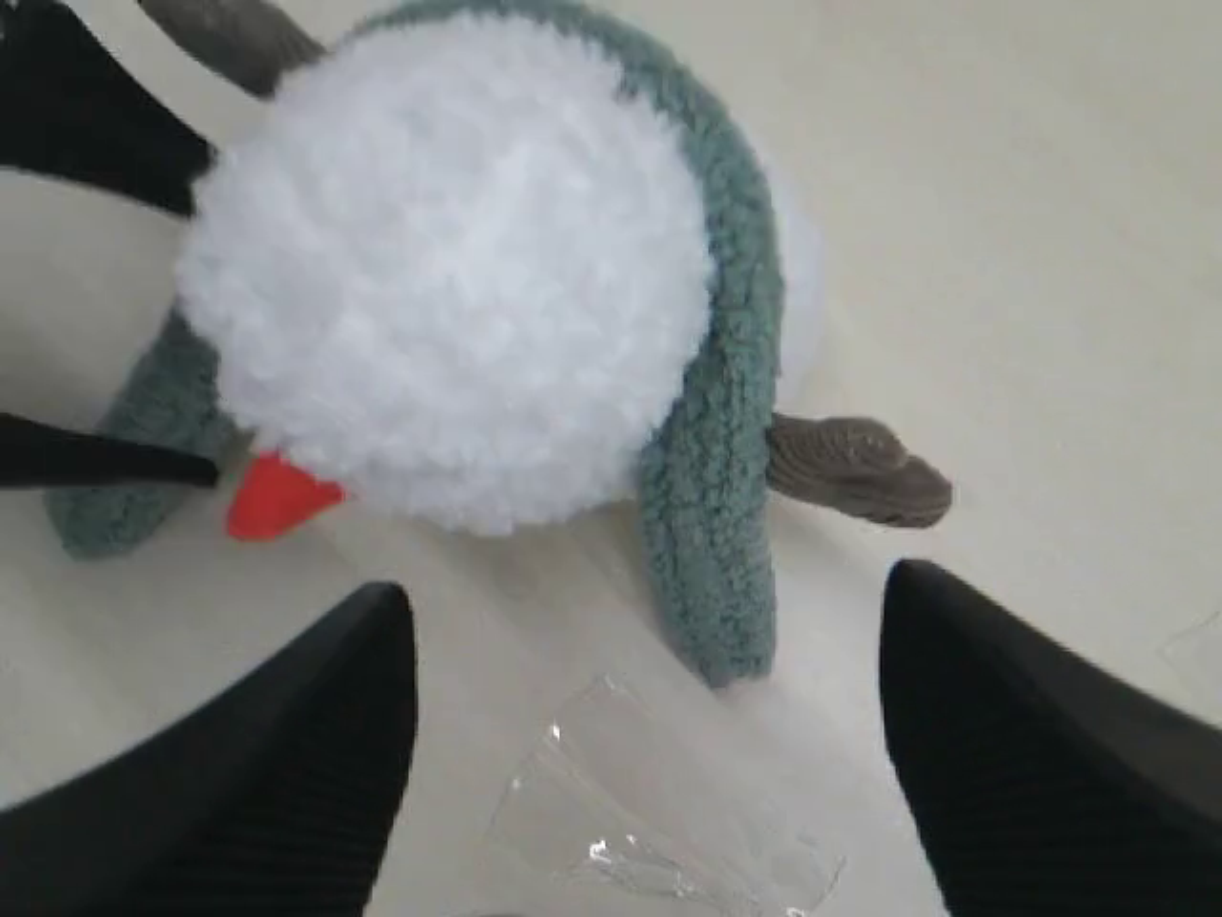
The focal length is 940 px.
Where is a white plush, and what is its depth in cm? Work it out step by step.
Location: (447, 266)
Endpoints: (238, 145), (681, 382)
Size in pixels = √((681 - 238)² + (382 - 145)²) = 502 px
Actual size ≈ 9.3 cm
Distance = focal length · actual size / size in pixels = 940 · 9.3 / 502 = 17.4 cm
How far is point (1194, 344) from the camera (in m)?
0.327
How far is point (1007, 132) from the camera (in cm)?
34.8
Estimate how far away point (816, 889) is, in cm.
29.2
